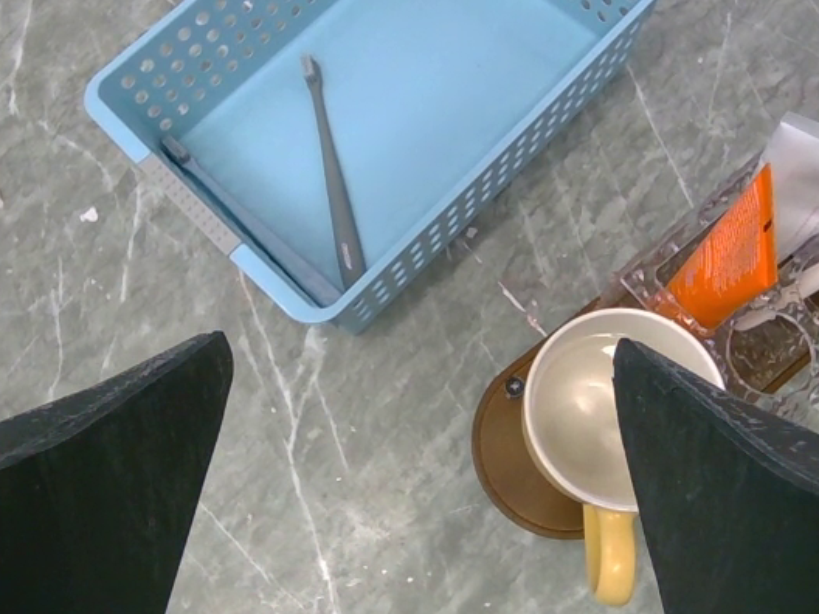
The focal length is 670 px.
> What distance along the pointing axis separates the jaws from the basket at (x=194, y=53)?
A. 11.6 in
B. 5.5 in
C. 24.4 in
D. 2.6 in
A
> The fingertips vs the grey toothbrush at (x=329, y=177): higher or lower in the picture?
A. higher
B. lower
B
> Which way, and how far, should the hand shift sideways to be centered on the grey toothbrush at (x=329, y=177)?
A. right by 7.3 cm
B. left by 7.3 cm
B
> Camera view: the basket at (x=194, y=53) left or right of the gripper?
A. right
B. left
B
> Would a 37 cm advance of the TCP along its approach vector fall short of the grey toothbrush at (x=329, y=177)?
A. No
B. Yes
A
